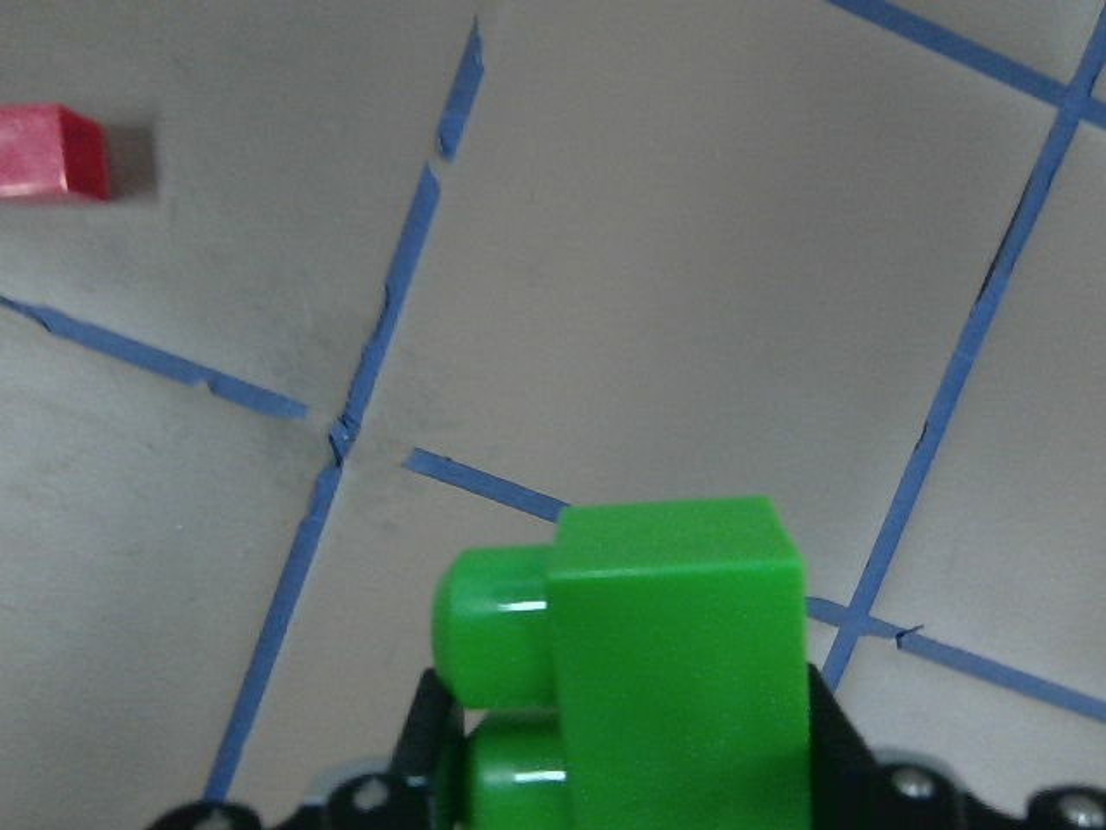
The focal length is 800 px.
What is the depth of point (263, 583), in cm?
34.5
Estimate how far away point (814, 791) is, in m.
0.127
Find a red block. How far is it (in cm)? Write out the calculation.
Pixel: (52, 147)
Endpoints: (54, 104), (54, 201)
Apparent size = 201 − 104 = 97 px
True size ≈ 3.4 cm
Distance = focal length × true size / apparent size = 800 × 3.4 / 97 = 28.0 cm
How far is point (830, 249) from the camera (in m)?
0.336
